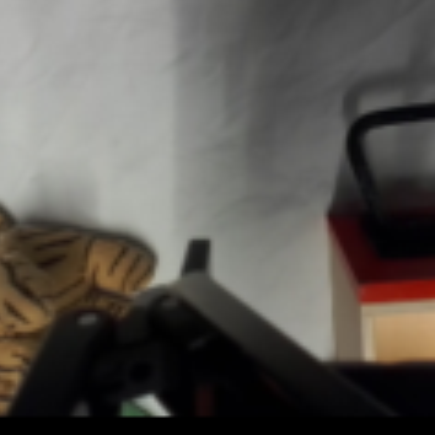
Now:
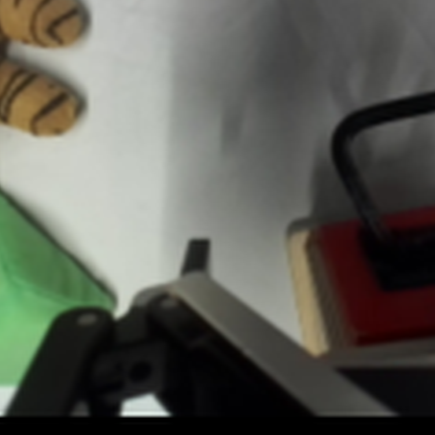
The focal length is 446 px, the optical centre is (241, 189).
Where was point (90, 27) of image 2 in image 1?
[157, 266]
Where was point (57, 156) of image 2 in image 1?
hidden
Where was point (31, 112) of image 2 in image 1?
hidden
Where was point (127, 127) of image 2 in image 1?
hidden
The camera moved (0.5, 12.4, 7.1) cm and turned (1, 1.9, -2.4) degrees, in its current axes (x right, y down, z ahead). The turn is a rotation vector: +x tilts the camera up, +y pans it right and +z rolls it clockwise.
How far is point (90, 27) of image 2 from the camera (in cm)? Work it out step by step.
In image 1: (157, 266)
Lens distortion: small
With the camera's turn undone = (157, 266) rotated by (-1, -1.9, 2.4) degrees = (138, 271)
Disparity in y = 271 − 27 = 244 px
Pixels from centre = 271 − 189 = 82 px
Depth = (focal length × move down − pixels from centre × move ahead) ÷ disparity = (446 × 12.4 − 82 × 7.1) ÷ 244 = (5530.4 − 582.2) ÷ 244 = 4948.2 ÷ 244 = 20.3 cm
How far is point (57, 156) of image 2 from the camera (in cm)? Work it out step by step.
In image 1: hidden, so can't triangulate
Depth by eye ≈ 22.4 cm
